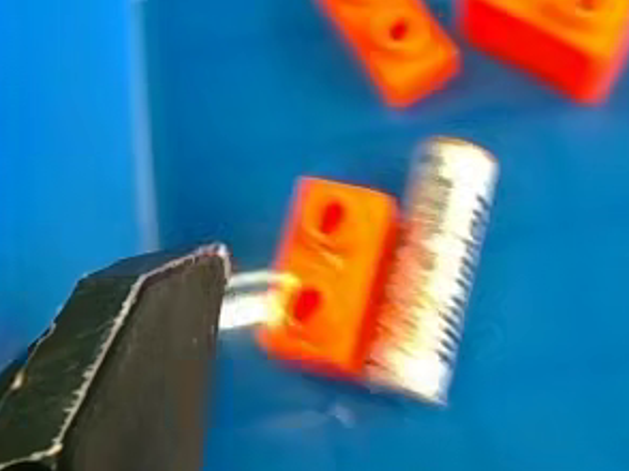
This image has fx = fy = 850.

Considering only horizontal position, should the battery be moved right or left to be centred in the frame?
left
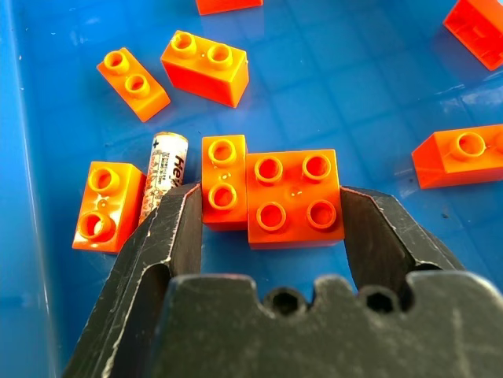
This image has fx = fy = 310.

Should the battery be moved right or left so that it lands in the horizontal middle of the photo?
right
